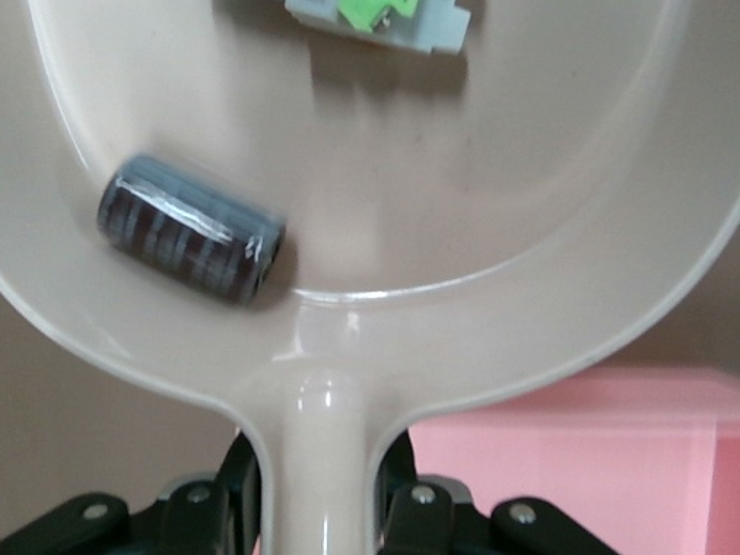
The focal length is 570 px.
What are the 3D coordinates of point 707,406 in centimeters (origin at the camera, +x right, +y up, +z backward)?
(19.7, -7.5, -33.5)

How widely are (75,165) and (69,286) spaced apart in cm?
4.6

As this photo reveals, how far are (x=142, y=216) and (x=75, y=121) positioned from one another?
3.9 centimetres

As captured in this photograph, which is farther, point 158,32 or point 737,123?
point 158,32

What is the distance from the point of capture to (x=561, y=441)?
405 millimetres

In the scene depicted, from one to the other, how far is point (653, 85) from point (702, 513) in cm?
36.9

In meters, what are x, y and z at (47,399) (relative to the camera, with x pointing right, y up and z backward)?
(-0.229, -0.086, -0.397)

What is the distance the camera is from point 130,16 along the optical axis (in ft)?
0.551

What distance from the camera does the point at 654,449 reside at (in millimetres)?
406

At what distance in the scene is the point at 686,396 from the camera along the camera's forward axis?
35.2 centimetres

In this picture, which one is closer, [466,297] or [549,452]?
[466,297]

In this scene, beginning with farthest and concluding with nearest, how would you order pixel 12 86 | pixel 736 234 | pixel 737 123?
1. pixel 736 234
2. pixel 12 86
3. pixel 737 123

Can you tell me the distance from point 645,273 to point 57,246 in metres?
0.155

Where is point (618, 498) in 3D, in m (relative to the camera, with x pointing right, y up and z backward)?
(0.178, -0.158, -0.412)

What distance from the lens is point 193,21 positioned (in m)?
0.169

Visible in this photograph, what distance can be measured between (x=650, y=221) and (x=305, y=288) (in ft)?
0.344

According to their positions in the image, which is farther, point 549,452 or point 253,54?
point 549,452

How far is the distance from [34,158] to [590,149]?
0.166 m

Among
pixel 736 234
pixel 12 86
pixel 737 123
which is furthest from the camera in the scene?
pixel 736 234

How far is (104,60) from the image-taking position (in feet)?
0.561

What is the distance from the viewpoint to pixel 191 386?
5.56 inches

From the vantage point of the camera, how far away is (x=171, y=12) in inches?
6.62

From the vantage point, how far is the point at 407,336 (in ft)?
0.546
